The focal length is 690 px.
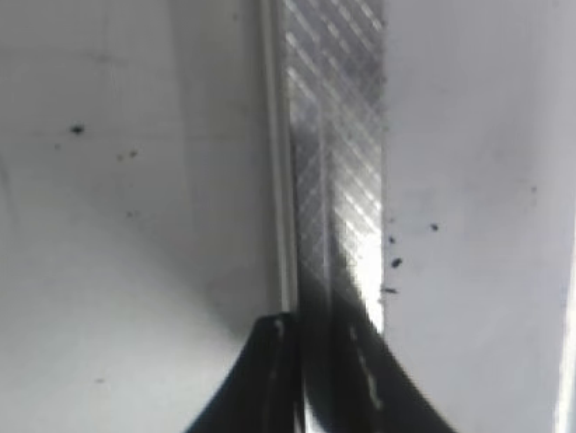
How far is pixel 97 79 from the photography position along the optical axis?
0.100 meters

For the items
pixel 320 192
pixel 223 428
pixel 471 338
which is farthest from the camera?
pixel 471 338

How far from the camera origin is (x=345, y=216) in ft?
0.351

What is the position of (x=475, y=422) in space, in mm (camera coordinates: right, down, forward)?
(37, 40, 138)

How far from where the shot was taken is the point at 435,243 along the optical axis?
118 millimetres

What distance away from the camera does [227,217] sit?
112mm

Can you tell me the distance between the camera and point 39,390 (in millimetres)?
118

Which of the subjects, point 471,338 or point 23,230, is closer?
point 23,230

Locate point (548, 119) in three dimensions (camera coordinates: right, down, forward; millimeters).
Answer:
(43, -16, 112)

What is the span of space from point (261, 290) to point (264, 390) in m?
0.029

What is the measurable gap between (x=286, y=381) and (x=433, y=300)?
0.126 ft

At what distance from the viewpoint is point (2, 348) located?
0.113m

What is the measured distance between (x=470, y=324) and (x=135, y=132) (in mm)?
68

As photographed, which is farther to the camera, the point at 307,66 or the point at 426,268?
the point at 426,268

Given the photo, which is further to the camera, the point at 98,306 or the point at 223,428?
the point at 98,306

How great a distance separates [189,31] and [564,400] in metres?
0.100

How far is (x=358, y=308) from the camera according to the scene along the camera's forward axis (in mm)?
113

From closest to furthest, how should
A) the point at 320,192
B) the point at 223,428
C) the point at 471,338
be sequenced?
1. the point at 223,428
2. the point at 320,192
3. the point at 471,338

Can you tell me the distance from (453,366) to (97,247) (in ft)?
0.221

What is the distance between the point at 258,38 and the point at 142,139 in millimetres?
23

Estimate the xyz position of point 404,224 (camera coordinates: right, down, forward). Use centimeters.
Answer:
(1.9, 0.1, 11.4)

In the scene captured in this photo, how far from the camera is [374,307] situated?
11.4 centimetres

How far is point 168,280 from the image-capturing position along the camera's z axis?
115mm
